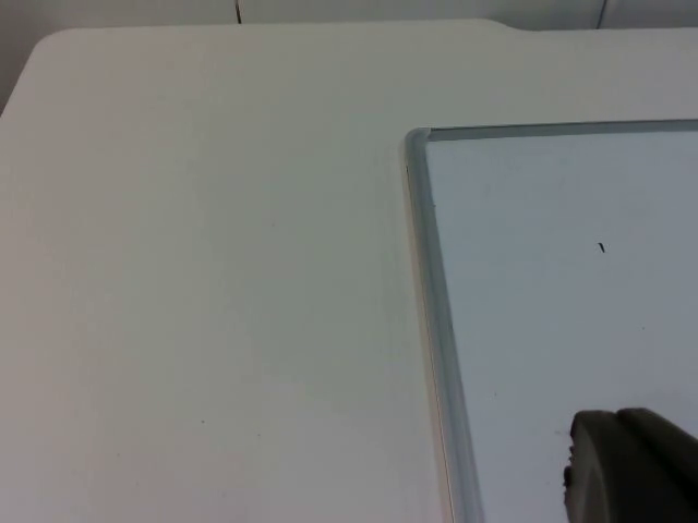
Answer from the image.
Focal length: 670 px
Q: how far is the surface at x=131, y=65 from the surface at x=588, y=102 in real life
(in cm)
A: 44.1
Q: Can you tell me whether the surface at x=336, y=413 or the surface at x=564, y=262 is closer to the camera?
A: surface at x=336, y=413
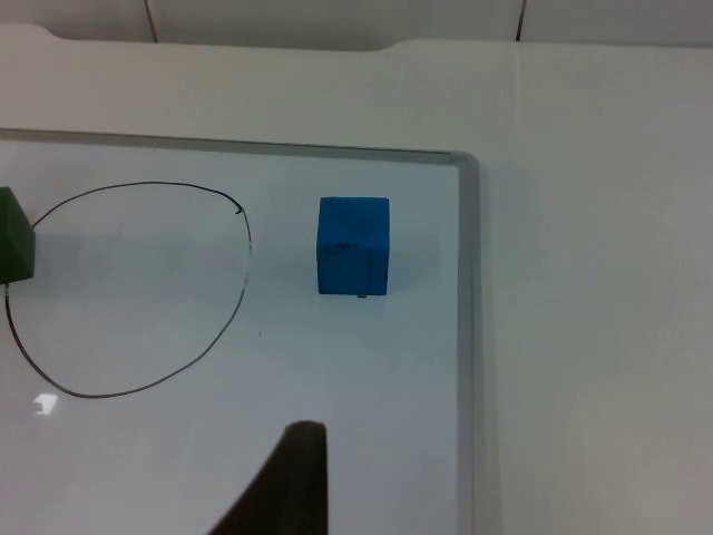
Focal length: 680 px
Q: how far is the surface at x=199, y=428 from the surface at x=548, y=407 in real life
(in cm)
A: 22.0
